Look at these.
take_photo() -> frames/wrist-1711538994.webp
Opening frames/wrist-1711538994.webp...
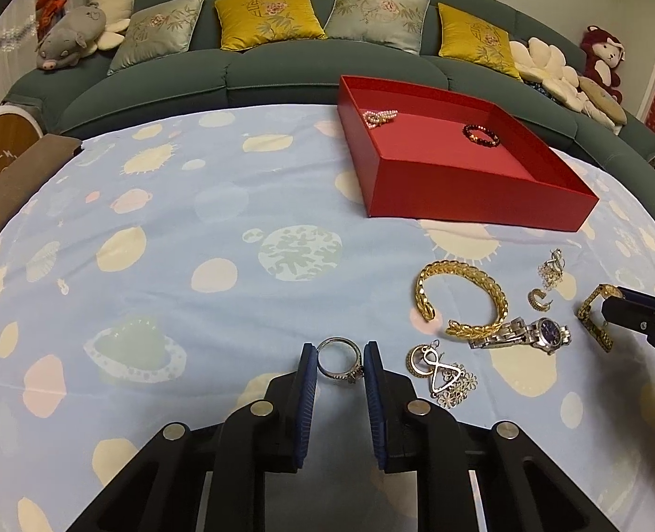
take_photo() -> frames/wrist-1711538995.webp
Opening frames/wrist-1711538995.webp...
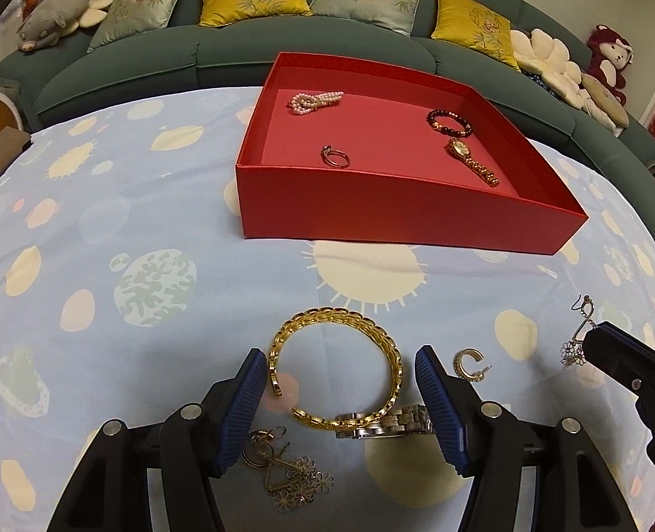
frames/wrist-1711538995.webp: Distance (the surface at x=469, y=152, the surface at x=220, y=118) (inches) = 9.6
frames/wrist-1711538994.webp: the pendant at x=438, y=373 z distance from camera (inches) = 5.2
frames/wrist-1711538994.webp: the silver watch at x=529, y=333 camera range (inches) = 5.8
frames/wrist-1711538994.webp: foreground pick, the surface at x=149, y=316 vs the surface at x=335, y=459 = surface at x=335, y=459
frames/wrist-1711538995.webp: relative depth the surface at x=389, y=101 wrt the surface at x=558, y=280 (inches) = 5.3
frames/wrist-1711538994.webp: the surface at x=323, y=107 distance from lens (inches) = 14.1
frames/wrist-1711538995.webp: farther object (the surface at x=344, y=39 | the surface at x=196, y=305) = surface at x=344, y=39
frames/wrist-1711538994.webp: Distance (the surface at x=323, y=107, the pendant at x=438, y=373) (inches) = 14.1
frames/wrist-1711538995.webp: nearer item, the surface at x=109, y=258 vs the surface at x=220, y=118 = surface at x=109, y=258
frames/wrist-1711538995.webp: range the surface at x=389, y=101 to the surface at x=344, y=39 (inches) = 22.7
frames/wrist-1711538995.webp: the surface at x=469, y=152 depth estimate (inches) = 9.7
